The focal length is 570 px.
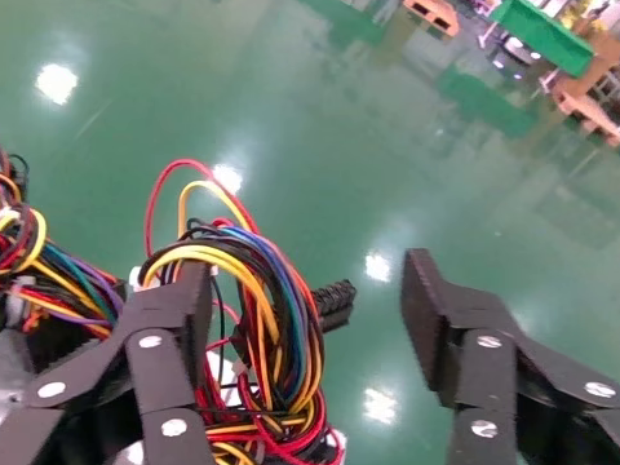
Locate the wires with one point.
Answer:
[235, 318]

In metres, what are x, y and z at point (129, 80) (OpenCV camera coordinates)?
(-0.650, -0.546, 2.002)

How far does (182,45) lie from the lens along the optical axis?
2.355 meters

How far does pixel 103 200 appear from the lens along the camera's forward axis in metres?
1.563

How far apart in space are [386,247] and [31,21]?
4.947 feet

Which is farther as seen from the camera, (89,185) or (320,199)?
(320,199)

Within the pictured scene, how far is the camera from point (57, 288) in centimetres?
21.5

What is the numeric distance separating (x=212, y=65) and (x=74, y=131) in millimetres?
850

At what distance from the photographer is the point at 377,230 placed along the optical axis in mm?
2188

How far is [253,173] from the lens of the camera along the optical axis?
2018mm

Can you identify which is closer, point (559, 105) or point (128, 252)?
point (128, 252)

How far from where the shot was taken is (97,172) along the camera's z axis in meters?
1.621

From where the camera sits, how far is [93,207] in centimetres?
153.0

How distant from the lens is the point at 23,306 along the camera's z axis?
21.7cm

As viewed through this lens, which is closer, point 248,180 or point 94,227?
point 94,227

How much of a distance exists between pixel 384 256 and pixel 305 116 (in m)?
0.767

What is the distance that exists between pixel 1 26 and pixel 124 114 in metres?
0.503

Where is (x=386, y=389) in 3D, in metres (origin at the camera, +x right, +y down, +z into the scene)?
(0.221, 0.458, 1.643)
